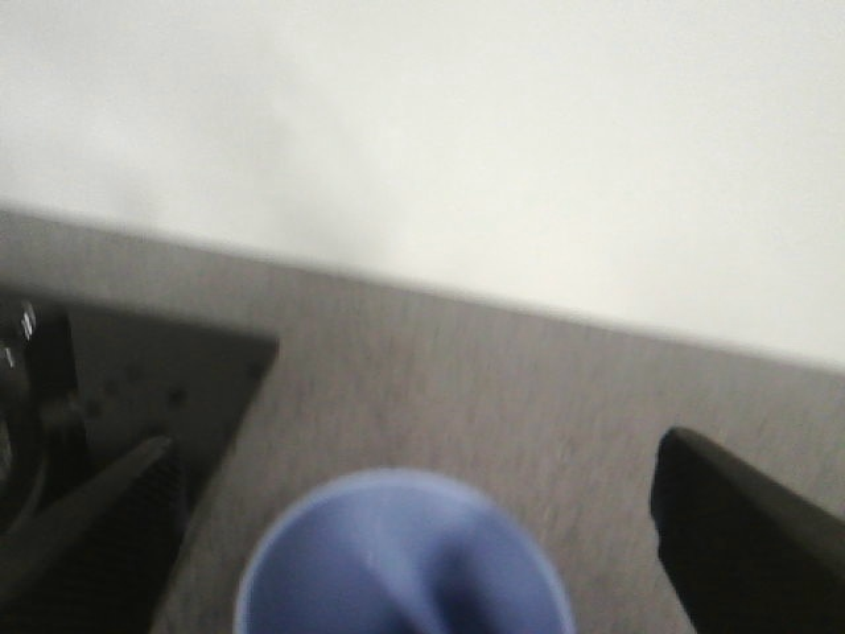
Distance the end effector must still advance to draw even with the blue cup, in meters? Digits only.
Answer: 0.070
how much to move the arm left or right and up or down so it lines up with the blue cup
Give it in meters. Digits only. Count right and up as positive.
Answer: [-0.012, -0.078]
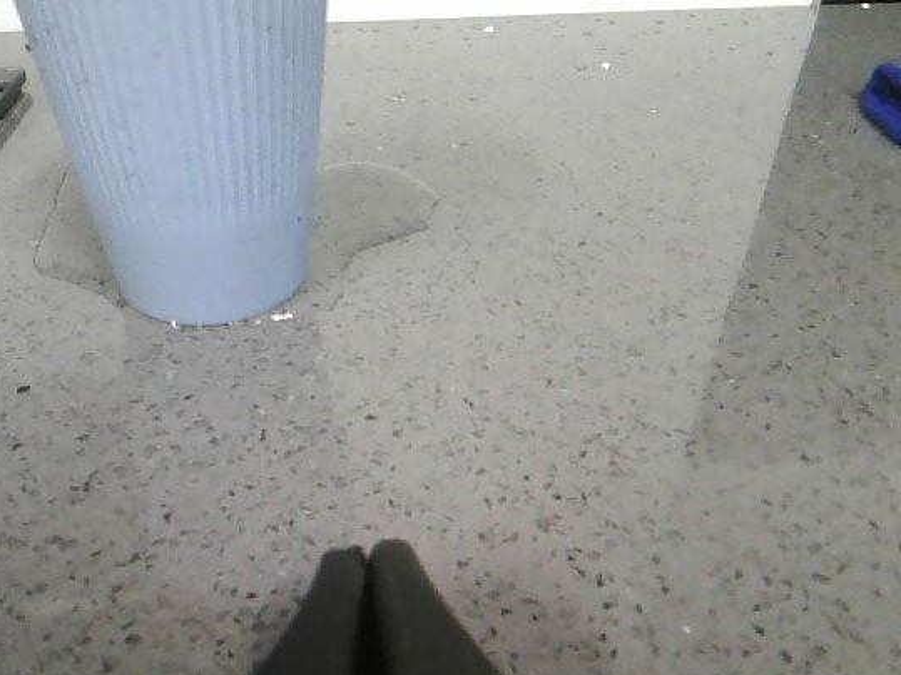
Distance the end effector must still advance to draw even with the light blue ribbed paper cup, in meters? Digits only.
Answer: 0.078
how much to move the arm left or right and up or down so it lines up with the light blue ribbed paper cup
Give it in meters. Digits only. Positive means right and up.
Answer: [-0.037, +0.066]
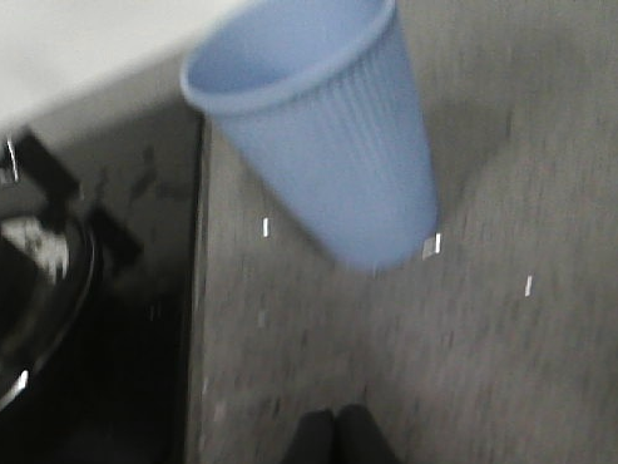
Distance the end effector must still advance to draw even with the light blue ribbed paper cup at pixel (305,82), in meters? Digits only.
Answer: 0.084
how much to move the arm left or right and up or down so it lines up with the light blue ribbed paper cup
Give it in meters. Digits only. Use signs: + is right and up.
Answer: [-0.009, +0.064]
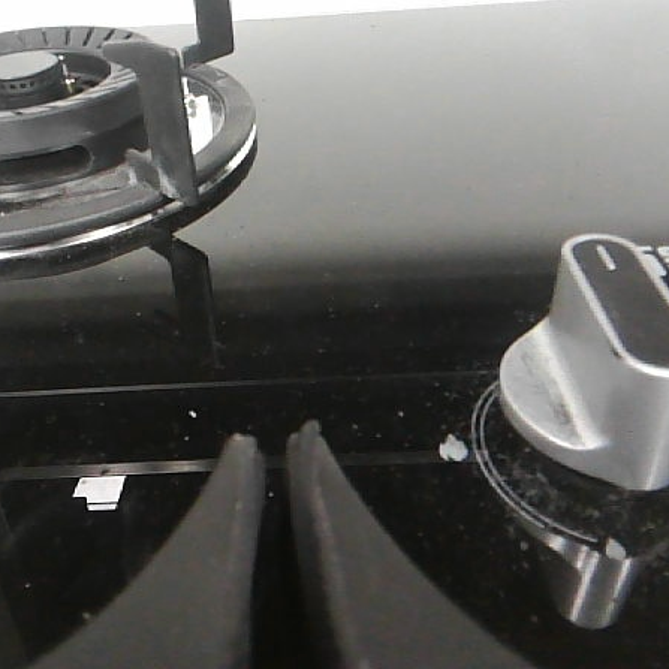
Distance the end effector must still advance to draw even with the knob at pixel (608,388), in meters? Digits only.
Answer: 0.017
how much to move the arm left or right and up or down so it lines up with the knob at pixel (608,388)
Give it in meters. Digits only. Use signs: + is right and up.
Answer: [+0.059, +0.008]
